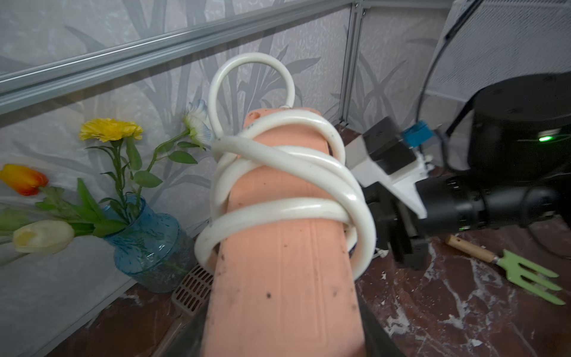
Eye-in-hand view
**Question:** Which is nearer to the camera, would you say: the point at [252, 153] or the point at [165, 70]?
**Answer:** The point at [252, 153]

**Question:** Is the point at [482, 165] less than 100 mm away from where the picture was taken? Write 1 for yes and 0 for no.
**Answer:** 0

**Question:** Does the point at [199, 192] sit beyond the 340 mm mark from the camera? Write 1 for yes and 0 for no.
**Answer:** 1

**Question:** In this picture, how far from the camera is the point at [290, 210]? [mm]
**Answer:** 70 mm

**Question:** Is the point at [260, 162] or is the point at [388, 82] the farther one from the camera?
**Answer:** The point at [388, 82]

